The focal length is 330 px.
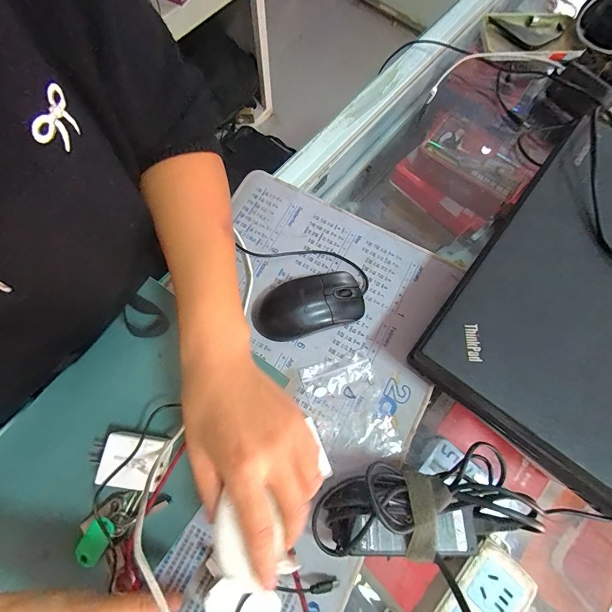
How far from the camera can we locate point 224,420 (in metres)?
0.200

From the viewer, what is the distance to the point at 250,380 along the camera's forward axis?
0.223 m

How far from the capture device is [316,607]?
0.271 meters

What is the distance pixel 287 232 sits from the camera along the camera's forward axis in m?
0.381

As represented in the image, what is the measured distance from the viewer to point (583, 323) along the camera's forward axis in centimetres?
28.4

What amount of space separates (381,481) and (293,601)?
12.6 cm

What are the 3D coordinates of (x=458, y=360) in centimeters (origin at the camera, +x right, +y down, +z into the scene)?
(12.6, 4.5, 27.3)

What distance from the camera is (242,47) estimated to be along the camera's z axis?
1.329 meters

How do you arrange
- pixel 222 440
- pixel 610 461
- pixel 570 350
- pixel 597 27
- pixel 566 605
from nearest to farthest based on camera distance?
pixel 222 440
pixel 610 461
pixel 570 350
pixel 597 27
pixel 566 605

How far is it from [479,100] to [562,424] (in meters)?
0.470

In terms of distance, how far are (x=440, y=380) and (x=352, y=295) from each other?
0.372ft

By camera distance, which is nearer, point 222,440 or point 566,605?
point 222,440

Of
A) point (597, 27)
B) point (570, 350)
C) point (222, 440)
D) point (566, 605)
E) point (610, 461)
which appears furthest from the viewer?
point (566, 605)

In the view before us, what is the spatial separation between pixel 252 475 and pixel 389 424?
16.9 centimetres

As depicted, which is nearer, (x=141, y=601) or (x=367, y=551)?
(x=141, y=601)

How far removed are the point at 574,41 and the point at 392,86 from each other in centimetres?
25.9

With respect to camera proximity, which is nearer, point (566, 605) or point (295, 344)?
point (295, 344)

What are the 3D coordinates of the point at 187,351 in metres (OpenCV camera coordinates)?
(-0.080, 0.031, 0.223)

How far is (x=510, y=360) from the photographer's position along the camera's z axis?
0.276m

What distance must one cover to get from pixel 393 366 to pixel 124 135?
294mm

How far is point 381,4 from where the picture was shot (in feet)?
5.459

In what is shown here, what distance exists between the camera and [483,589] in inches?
10.00

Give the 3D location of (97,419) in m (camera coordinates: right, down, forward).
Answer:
(-0.194, 0.106, 0.306)
